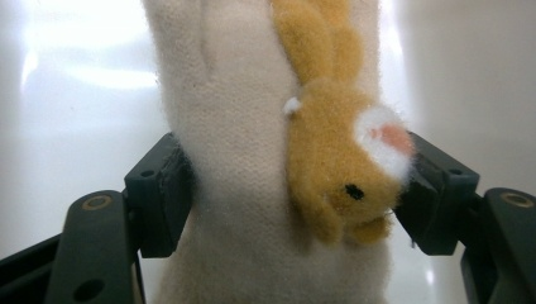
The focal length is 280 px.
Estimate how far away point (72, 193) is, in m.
0.117
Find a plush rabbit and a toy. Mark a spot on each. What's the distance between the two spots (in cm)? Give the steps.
Plush rabbit: pixel (250, 257), depth ~ 7.5 cm
Toy: pixel (350, 146), depth ~ 6.8 cm
Difference across the image ~ 4.0 cm
Depth difference = 7.5 - 6.8 = 0.7 cm
Straight-line distance = sqrt(difference across the image**2 + depth difference**2) = sqrt(4.0**2 + 0.7**2) = 4.1 cm
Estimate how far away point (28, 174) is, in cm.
11.4
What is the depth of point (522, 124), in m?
0.159
